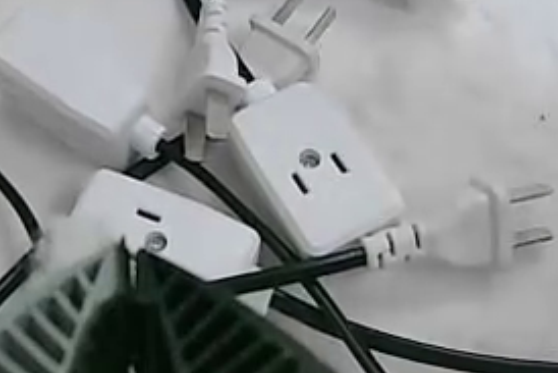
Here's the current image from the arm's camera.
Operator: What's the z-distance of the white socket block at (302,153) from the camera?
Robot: approximately 22.9 cm
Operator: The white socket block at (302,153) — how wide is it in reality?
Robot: approximately 2.9 cm
